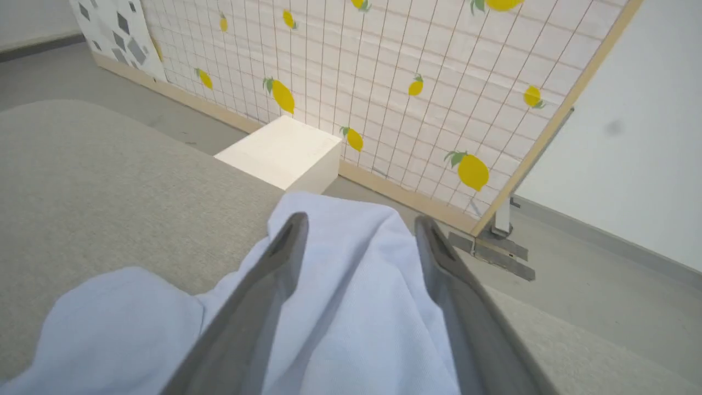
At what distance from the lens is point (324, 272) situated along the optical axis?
0.713 feet

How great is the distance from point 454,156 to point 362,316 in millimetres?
580

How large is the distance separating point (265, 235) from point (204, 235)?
0.057 metres

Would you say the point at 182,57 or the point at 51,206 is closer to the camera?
the point at 51,206

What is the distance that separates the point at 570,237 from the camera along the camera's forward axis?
86.0cm

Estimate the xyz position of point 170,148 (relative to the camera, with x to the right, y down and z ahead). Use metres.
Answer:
(-0.244, -0.065, 0.360)

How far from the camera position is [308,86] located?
30.18 inches

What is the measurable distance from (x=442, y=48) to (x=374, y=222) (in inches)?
18.63

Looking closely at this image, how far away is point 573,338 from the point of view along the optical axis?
249 mm

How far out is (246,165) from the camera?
0.685 m

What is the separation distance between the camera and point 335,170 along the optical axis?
0.890 metres

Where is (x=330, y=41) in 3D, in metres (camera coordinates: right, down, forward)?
(-0.049, -0.381, 0.658)

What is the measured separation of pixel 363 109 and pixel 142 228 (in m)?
0.592

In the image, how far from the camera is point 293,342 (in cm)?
18.4

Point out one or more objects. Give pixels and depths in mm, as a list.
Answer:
- white box (279, 151): 744 mm

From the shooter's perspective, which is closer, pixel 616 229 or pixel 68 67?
pixel 616 229

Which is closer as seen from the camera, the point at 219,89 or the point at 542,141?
the point at 542,141

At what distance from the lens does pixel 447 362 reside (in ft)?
0.595
